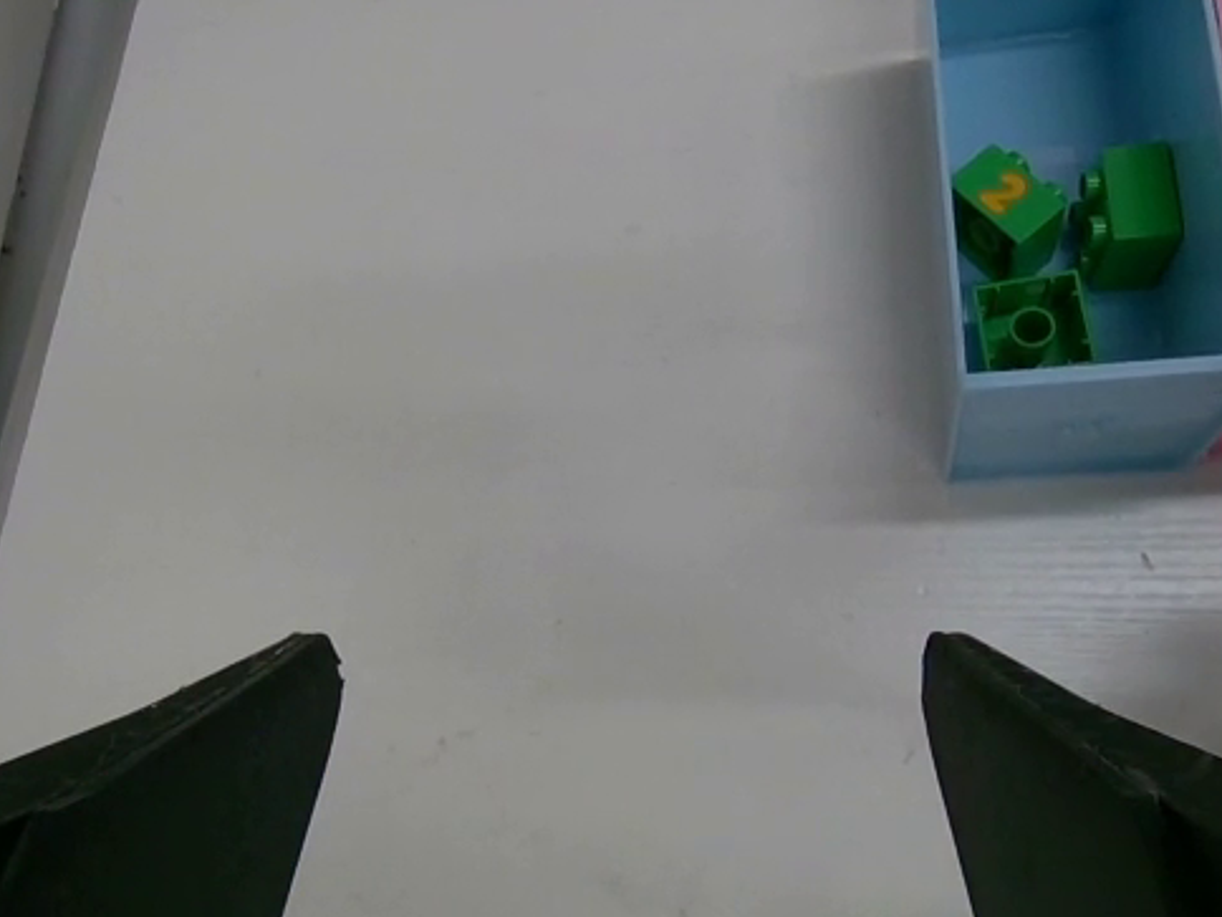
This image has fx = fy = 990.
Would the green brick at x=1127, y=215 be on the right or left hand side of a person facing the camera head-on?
left
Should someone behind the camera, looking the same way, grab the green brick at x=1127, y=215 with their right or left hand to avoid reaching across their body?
right
